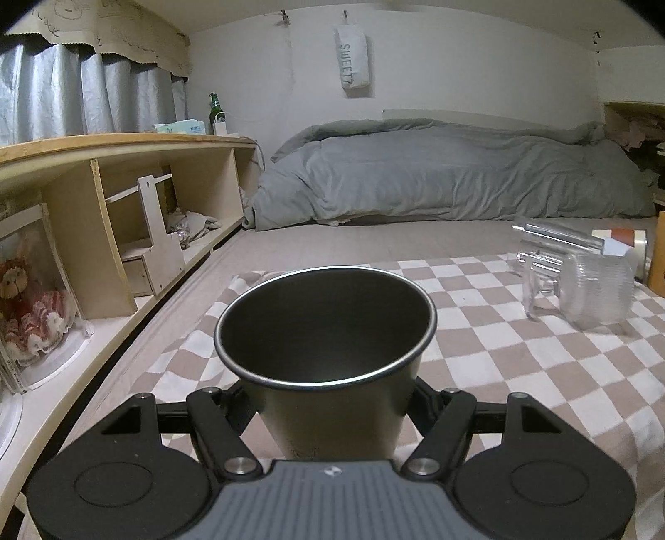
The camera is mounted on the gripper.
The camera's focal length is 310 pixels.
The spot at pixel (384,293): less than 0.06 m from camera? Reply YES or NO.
NO

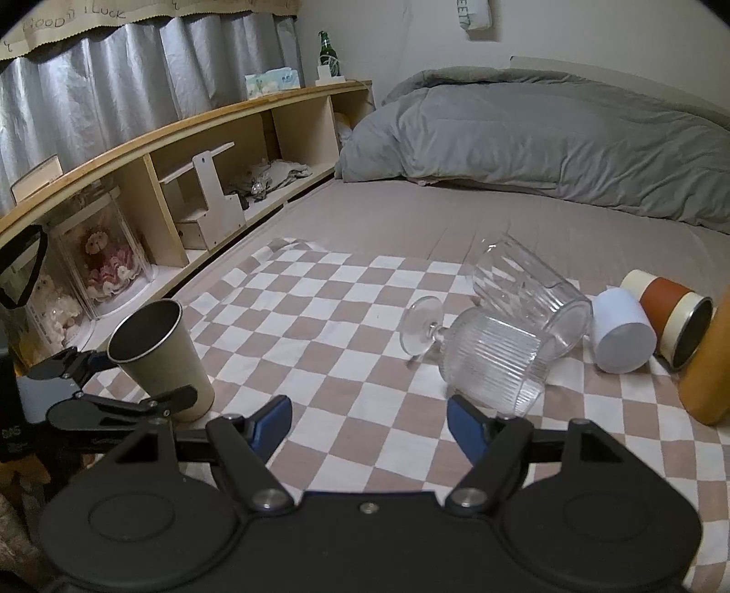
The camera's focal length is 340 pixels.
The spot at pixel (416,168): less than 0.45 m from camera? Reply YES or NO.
NO

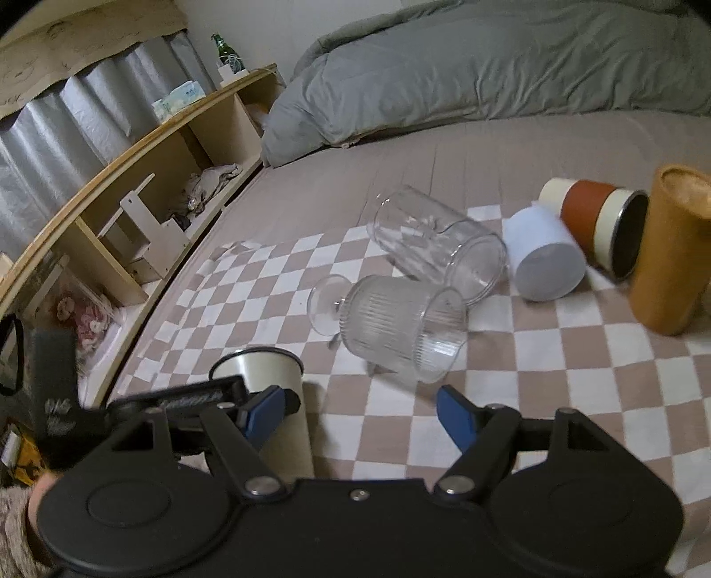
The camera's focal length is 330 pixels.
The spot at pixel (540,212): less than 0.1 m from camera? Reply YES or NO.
NO

